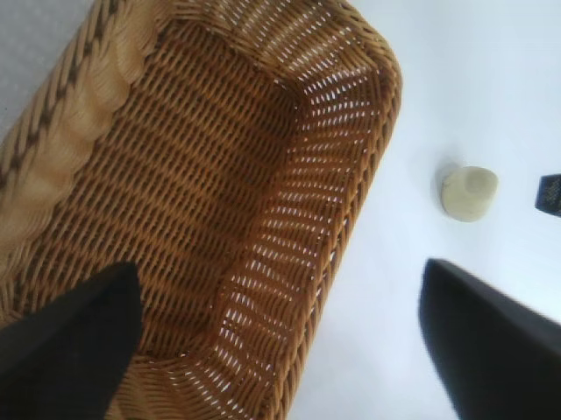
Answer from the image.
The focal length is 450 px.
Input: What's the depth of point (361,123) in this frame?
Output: It's about 31.1 cm away.
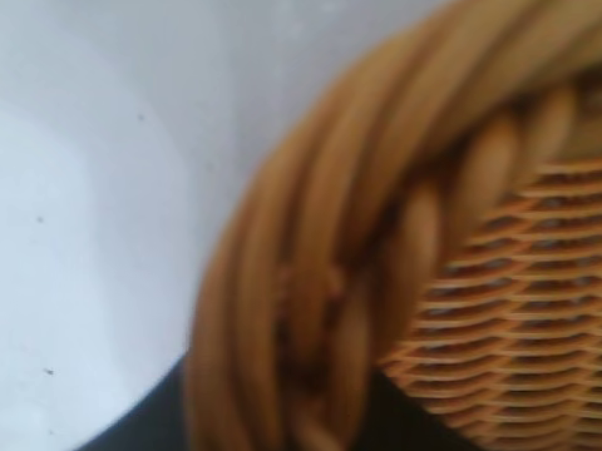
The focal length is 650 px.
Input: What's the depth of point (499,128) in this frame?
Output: It's about 13.6 cm away.
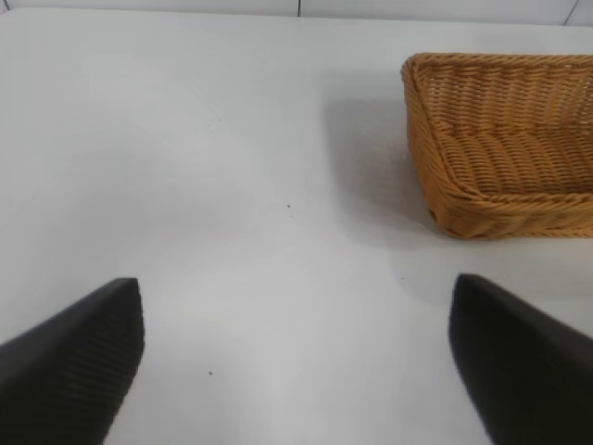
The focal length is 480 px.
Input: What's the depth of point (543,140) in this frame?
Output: It's about 51.0 cm away.
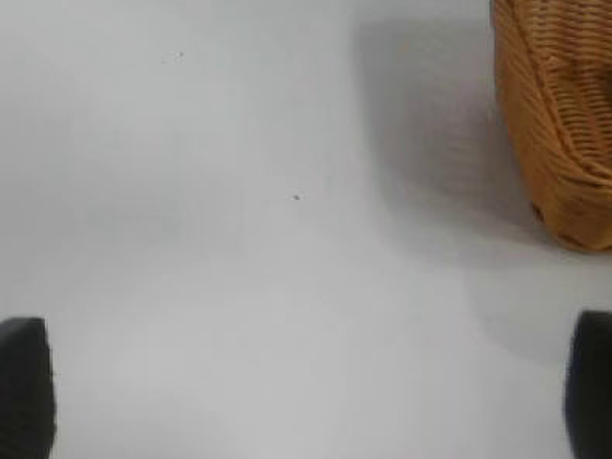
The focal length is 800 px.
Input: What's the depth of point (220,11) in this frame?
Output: It's about 55.9 cm away.
